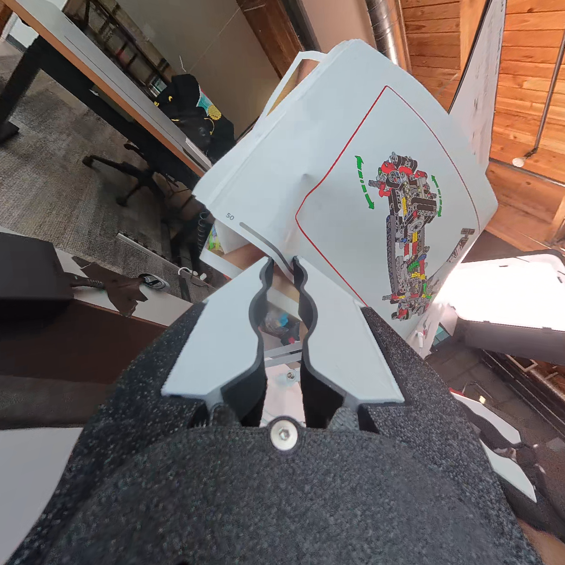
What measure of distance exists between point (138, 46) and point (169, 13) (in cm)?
62.5

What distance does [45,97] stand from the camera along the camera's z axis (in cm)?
193.0

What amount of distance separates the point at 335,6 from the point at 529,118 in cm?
243.6

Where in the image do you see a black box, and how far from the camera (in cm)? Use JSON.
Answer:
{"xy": [24, 275], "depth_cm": 18.2}

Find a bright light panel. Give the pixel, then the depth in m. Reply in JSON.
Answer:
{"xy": [504, 290], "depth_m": 0.543}

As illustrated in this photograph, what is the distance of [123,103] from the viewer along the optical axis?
1007mm

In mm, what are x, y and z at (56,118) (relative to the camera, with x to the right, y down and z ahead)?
(-1748, -1266, 1829)

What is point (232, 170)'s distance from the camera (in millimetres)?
136

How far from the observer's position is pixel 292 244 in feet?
0.454

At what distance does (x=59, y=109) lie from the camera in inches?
77.86

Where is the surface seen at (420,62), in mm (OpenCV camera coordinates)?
(1850, -2939, 3167)

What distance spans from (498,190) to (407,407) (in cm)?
499.7

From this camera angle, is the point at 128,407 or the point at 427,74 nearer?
the point at 128,407

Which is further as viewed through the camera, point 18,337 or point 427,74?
point 427,74

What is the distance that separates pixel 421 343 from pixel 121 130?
154.5 cm

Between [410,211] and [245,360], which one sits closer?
[245,360]

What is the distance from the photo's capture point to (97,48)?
131.1 centimetres

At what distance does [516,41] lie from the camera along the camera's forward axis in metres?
2.200

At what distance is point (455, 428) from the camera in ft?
0.186

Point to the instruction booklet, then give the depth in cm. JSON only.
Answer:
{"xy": [351, 183], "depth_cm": 14.7}
